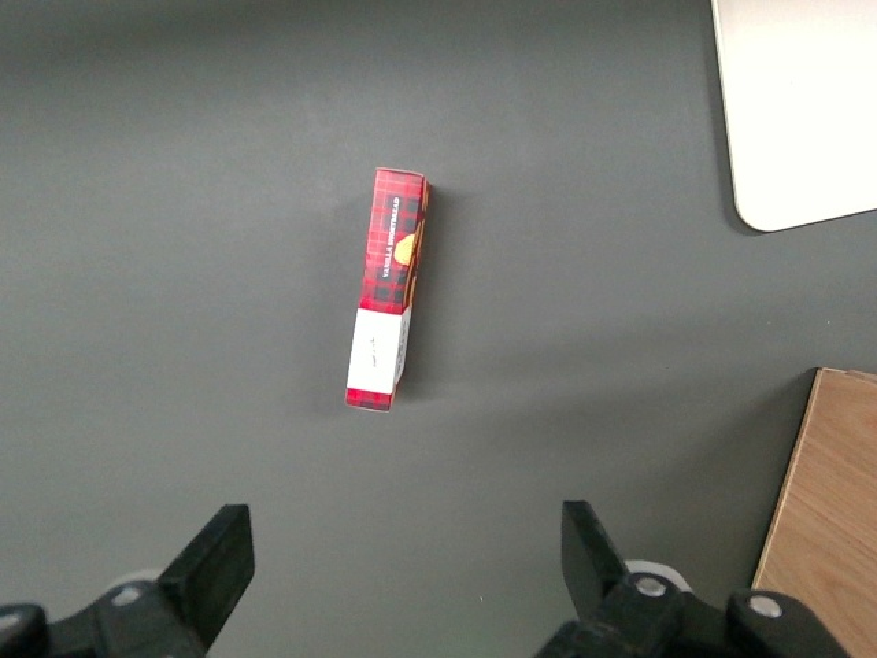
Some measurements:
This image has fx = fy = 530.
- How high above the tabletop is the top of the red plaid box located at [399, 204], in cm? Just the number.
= 10.3
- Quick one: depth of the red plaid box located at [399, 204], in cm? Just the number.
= 44.8
